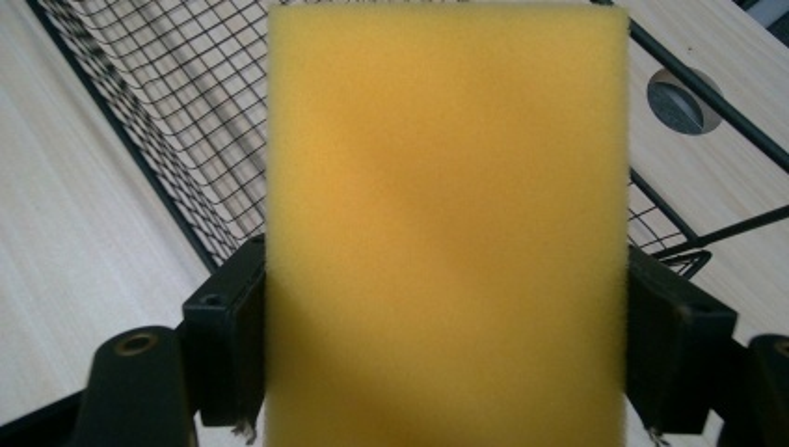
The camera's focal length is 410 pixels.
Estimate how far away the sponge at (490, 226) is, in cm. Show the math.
Actual size ≈ 6.4 cm
Edge pixels: (268, 226), (626, 226)
Size in pixels = 626 - 268 = 358 px
Depth = focal length · actual size / size in pixels = 410 · 6.4 / 358 = 7.3 cm
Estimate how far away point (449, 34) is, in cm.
6.9
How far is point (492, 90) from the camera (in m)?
0.069
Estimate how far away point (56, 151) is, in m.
0.232
